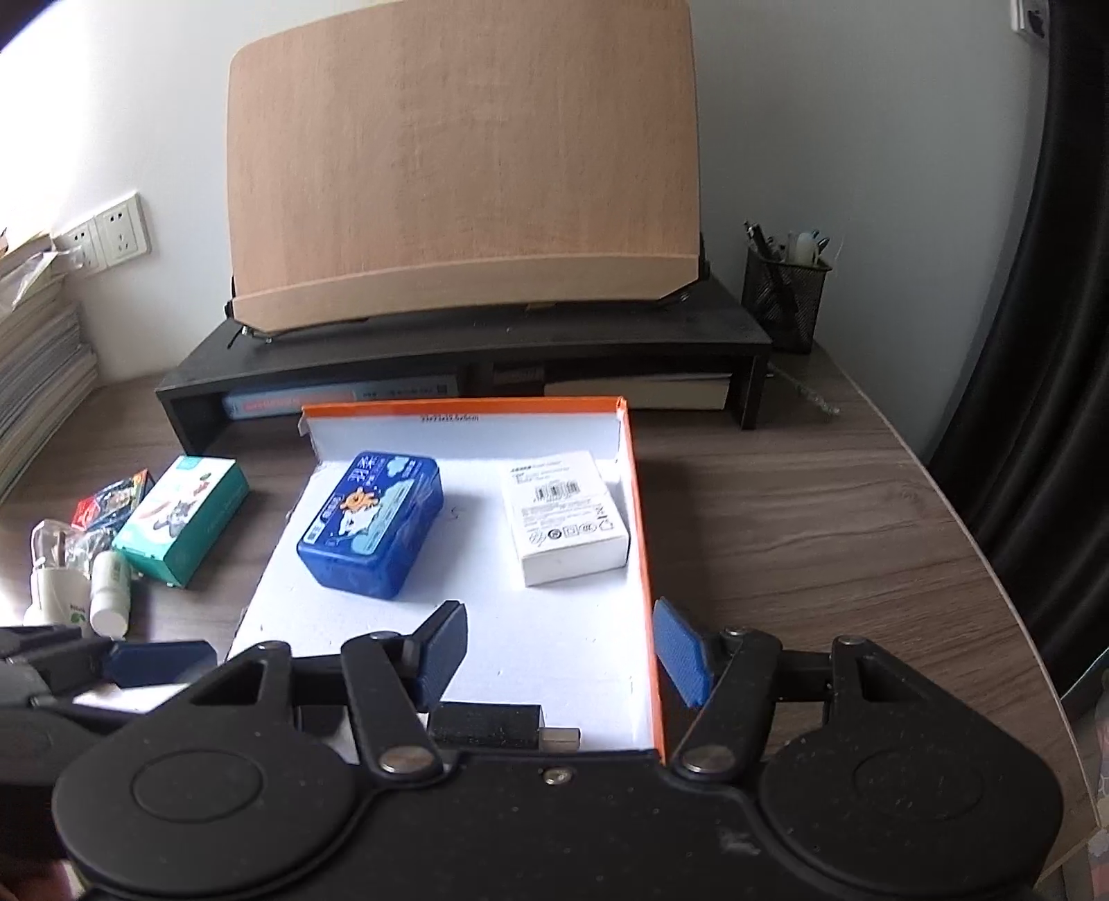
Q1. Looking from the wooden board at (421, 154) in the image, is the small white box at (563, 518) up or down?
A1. down

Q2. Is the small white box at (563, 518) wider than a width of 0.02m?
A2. yes

